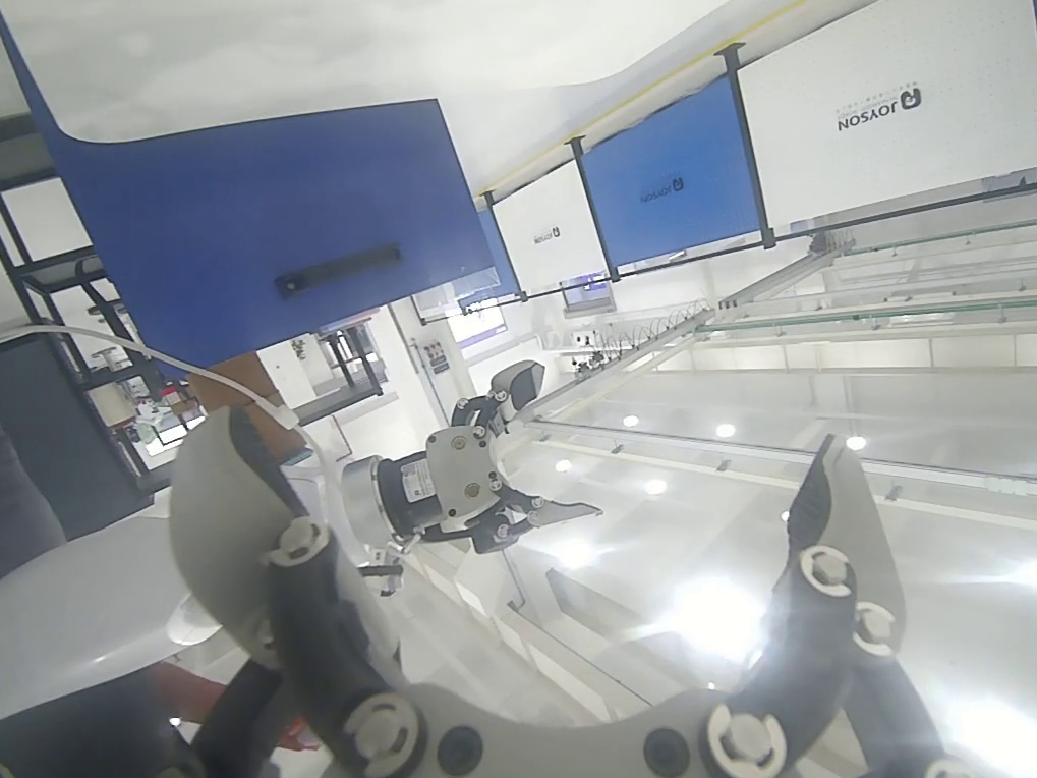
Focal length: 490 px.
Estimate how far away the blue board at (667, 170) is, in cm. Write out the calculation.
Real size ~ 92.7 cm
Edges: (653, 114), (687, 246)
Size in the image = sqrt((687 - 653)**2 + (246 - 114)**2) = 136 px
Depth = focal length * real size / size in the image = 490 * 92.7 / 136 = 334.0 cm
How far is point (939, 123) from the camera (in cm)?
223.6
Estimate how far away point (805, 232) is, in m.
2.946
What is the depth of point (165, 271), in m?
0.449
